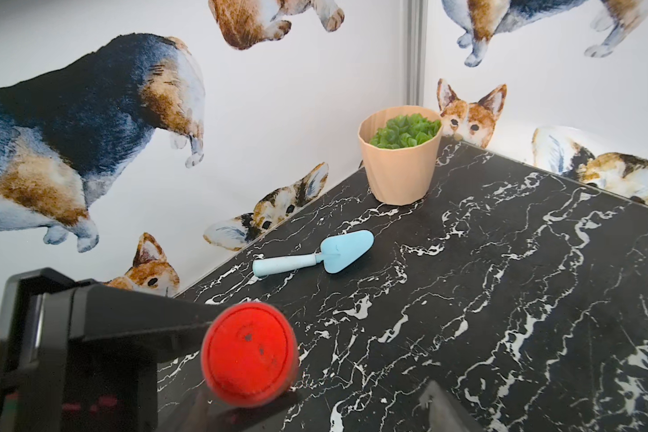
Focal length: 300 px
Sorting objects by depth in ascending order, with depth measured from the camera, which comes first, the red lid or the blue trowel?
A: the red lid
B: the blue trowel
A: the red lid
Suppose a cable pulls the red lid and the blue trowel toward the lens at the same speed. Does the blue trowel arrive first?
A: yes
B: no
B: no
